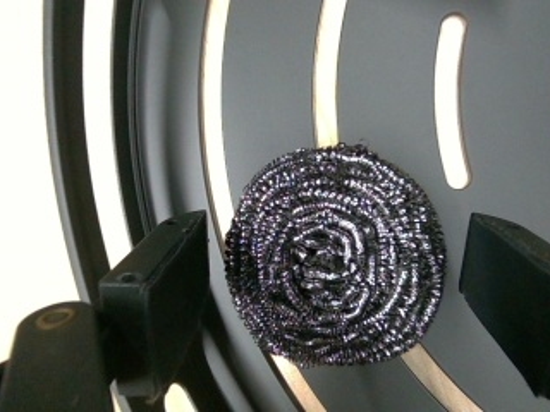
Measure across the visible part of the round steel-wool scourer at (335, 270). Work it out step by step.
Physical size: about 5.6 cm
Edges: (330, 148), (339, 365)
Size in pixels = sqrt((339 - 330)^2 + (365 - 148)^2) = 217 px
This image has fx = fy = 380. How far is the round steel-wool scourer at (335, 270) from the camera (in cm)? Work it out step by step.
Distance from the camera = focal length * physical size / size in pixels = 380 * 5.6 / 217 = 9.8 cm
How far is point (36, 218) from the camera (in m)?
0.146
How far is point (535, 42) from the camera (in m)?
0.122
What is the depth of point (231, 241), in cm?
9.4
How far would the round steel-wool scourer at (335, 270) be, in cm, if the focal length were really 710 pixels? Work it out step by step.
Distance from the camera = focal length * physical size / size in pixels = 710 * 5.6 / 217 = 18.3 cm
